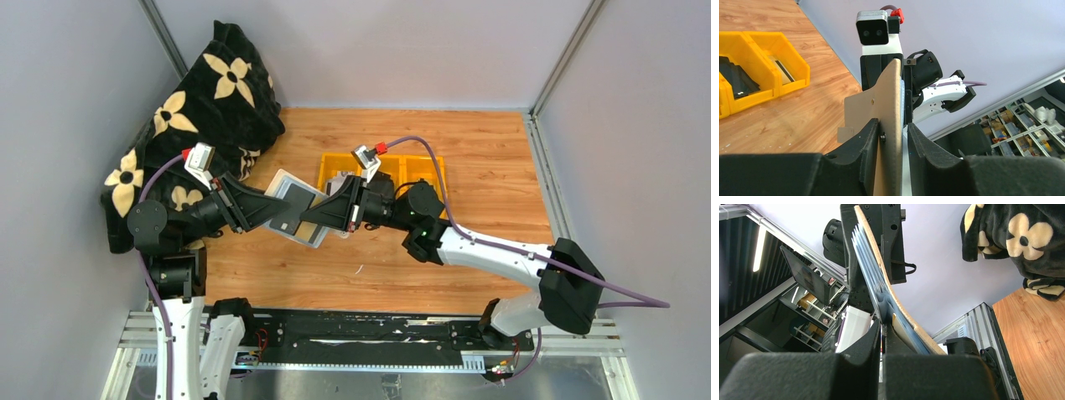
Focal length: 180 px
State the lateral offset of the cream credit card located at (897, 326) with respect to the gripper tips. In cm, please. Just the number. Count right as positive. 1.1
